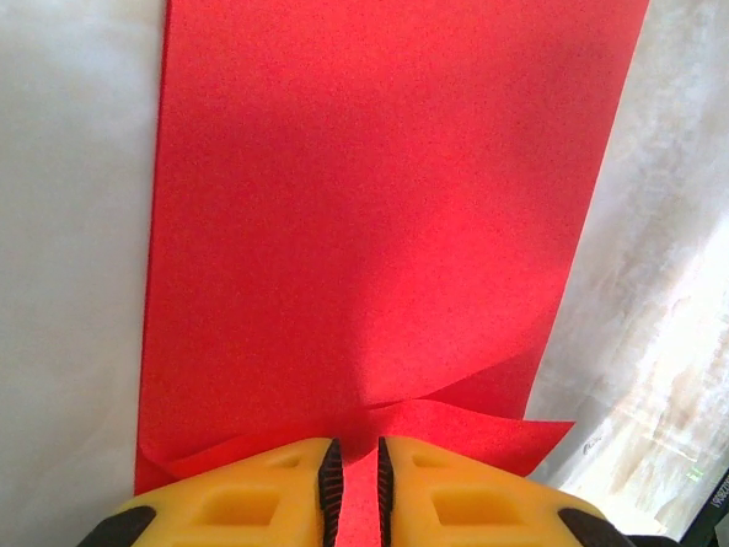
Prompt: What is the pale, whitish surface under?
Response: The red sheet

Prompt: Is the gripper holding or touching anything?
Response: It seems to be at the edge fold of the red sheet, but a firm grip isn't clear.

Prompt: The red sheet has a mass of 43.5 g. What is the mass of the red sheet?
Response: 43.5 g

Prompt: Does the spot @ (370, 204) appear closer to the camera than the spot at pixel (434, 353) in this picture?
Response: Yes

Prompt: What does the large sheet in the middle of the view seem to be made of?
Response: It looks like a soft, felt-like fabric.

